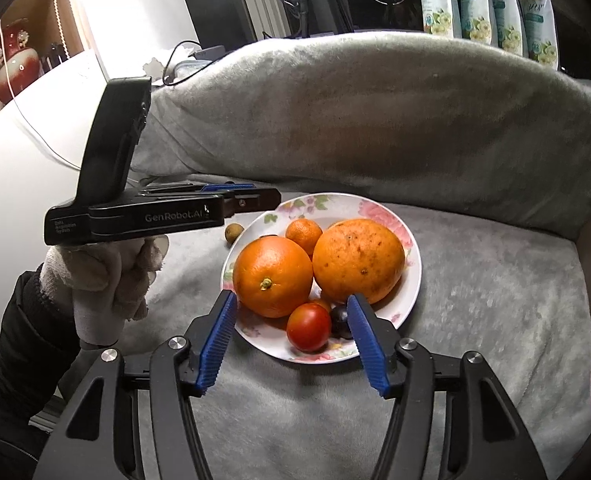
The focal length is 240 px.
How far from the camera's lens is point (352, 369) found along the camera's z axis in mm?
164

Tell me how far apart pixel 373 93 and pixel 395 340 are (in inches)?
8.34

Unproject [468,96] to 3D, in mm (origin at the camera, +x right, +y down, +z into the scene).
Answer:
(158, -128, 147)

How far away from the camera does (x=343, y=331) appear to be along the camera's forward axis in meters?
0.161

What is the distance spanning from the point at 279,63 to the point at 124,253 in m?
0.230

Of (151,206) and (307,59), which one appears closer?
(151,206)

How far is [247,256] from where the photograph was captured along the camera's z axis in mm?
172

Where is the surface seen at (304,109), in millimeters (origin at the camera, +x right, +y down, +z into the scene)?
(11, -137, 227)

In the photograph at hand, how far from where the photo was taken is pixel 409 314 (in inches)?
7.17

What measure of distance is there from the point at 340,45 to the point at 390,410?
0.312 metres

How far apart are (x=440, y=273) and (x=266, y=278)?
16.2 cm

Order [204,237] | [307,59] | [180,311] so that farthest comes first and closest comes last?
[204,237]
[180,311]
[307,59]

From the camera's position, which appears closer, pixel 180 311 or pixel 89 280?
pixel 89 280

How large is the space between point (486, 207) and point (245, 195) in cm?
26.0

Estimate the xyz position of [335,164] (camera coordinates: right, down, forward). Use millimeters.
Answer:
(47, -88, 270)

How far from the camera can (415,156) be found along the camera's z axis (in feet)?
0.729

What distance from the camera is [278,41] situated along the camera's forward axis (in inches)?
8.22

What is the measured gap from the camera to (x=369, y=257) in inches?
6.43

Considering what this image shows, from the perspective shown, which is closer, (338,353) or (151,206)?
(151,206)

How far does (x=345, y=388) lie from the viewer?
0.154m

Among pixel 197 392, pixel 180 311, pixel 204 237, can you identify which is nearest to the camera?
pixel 197 392

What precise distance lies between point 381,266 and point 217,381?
0.165m

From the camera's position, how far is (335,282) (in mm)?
170
